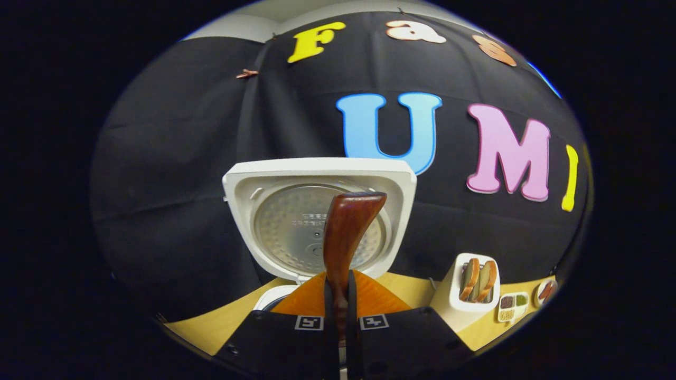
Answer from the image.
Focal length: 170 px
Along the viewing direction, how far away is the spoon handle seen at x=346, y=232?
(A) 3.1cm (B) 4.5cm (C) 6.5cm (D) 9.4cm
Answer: D
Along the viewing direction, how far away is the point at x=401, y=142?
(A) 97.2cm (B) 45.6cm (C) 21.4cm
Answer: B
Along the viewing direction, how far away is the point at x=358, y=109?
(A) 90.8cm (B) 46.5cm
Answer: B
